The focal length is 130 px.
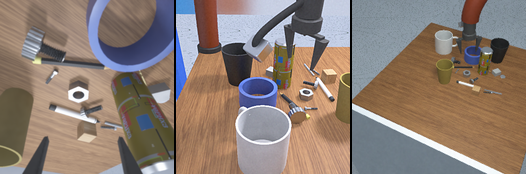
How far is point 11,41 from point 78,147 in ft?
1.068

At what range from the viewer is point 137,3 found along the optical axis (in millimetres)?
140

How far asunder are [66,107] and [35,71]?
9.8 centimetres

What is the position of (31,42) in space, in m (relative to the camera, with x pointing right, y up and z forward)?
(-0.058, 0.046, 0.129)

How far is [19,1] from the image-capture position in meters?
0.133

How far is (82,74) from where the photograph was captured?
0.204 meters

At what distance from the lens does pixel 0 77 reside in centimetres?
20.0

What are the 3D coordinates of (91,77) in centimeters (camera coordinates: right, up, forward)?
(0.8, 1.6, 20.8)

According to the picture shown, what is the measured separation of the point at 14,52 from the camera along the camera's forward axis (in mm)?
172

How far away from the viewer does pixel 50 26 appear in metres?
0.152

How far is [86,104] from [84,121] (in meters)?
0.054

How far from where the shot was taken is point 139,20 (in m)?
0.152

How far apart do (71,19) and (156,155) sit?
165 mm

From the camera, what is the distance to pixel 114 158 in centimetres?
45.3

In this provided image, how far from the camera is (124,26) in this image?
156 mm

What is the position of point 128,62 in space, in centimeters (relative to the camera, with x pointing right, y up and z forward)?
(4.8, 2.9, 14.5)
